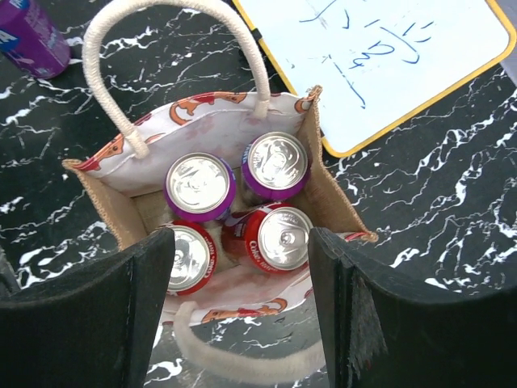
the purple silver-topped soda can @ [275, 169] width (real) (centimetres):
6
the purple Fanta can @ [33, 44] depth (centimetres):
33
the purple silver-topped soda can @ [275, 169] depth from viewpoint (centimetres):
28
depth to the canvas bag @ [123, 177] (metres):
0.28
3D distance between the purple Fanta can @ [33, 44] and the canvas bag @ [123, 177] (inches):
8
